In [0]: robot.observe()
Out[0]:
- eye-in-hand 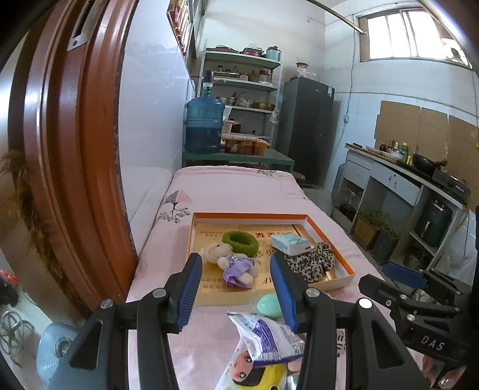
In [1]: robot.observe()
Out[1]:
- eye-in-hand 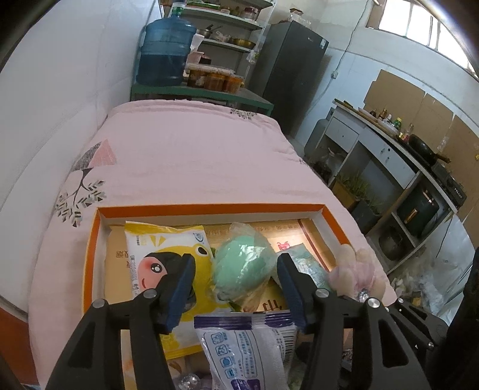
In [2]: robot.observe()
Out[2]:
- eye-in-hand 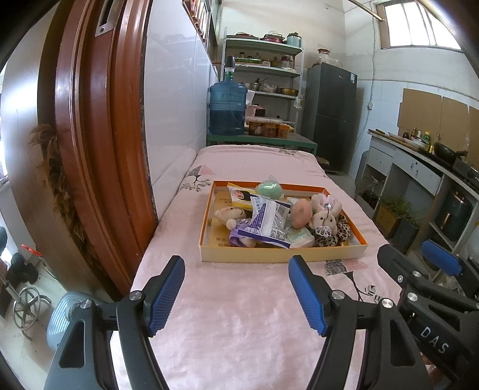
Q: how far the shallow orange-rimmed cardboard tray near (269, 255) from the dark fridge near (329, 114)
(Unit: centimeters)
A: Close to 226.9 cm.
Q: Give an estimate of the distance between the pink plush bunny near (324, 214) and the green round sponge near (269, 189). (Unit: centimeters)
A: 11.5 cm or so.
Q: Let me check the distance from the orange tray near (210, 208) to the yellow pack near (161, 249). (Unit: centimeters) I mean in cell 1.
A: ~7.3 cm
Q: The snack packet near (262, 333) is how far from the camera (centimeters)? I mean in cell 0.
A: The camera is 16.5 cm from the snack packet near (262, 333).
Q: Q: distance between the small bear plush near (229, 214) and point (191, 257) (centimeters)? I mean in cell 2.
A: Approximately 9.6 cm.
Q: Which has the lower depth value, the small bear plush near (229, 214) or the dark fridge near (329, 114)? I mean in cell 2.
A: The small bear plush, by the look of it.
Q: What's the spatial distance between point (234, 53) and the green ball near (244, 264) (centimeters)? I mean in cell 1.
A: Around 233.5 cm.
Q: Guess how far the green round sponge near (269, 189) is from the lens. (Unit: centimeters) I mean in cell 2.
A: Around 34.9 cm.
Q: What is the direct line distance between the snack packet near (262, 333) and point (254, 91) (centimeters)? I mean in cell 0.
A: Looks like 259.8 cm.
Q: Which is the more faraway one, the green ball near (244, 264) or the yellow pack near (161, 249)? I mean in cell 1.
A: The yellow pack, by depth.
